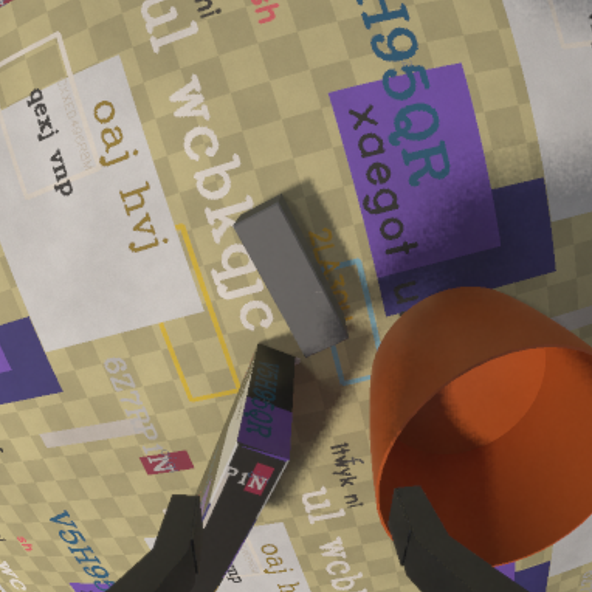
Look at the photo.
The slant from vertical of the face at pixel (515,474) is 6 degrees.
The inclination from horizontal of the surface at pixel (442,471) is 83 degrees.
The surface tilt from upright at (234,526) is 90 degrees.
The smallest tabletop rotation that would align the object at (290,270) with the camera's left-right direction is 63 degrees.
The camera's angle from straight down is 19 degrees.
